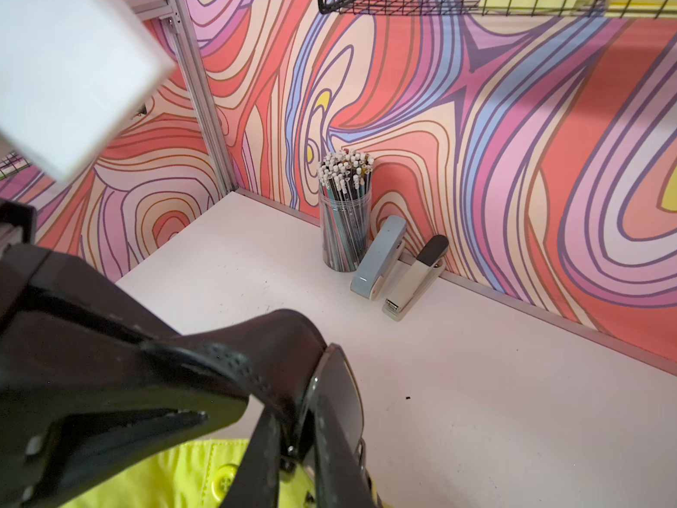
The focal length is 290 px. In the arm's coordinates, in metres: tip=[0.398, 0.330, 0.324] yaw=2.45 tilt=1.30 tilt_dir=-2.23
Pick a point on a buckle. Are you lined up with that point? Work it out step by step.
Buckle: at (343, 393)
Going straight down, the gripper lands at: (303, 413)
Error right in the image ≈ 0.015 m
Error up in the image ≈ 0.015 m
Image right, in the arm's axes = (cos(yaw), sin(yaw)) = (cos(2.45), sin(2.45)) = (-0.770, 0.638)
Image up, in the arm's axes = (-sin(yaw), cos(yaw)) = (-0.638, -0.770)
Move = error right × image right + error up × image up = 0.015 × (-0.770, 0.638) + 0.015 × (-0.638, -0.770) = (-0.021, -0.002) m
New position = tip + move = (0.398, 0.330) + (-0.021, -0.002) = (0.377, 0.328) m
Length of the move = √((-0.021)² + (-0.002)²) = 0.021 m
Lined up (within 0.02 m)? 0.021 ≥ 0.02, so no
